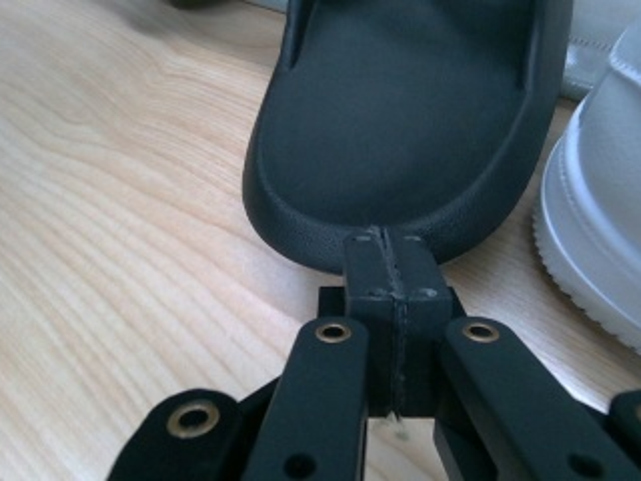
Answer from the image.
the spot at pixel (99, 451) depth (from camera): 15.0cm
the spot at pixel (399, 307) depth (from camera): 7.7cm
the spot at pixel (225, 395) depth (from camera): 6.2cm
